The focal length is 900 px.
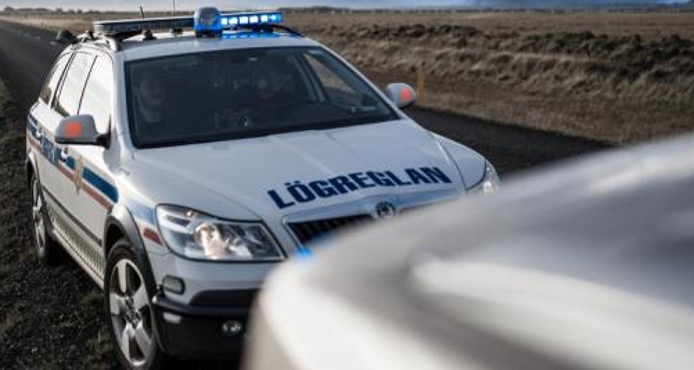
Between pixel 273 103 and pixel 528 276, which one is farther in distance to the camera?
pixel 273 103

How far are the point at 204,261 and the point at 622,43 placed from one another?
27799 mm

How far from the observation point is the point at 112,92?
5.34 m

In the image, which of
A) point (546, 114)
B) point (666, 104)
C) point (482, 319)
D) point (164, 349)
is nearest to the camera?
point (482, 319)

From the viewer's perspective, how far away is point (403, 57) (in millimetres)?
31365

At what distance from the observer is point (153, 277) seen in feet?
13.9

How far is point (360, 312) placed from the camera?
118cm

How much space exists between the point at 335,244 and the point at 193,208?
2.76 metres

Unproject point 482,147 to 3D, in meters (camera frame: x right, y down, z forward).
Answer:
(1.74, -0.48, 11.43)

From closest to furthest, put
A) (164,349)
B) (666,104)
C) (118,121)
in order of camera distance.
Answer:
(164,349) < (118,121) < (666,104)

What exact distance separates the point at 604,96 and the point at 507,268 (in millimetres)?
19638

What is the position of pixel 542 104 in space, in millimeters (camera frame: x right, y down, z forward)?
(3862, -1591, 17532)

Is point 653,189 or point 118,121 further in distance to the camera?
point 118,121

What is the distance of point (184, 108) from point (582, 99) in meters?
15.5

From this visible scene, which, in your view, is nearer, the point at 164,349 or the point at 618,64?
the point at 164,349

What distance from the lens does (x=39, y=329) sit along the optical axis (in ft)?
18.7

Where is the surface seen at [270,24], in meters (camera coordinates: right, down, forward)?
(-0.55, -1.16, 6.53)

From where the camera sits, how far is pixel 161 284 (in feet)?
13.7

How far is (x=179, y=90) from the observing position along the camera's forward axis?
17.7ft

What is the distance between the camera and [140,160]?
4733 millimetres

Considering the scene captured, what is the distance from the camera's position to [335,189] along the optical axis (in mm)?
4188

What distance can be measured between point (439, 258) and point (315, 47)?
4.83 m

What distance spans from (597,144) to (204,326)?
8603 mm
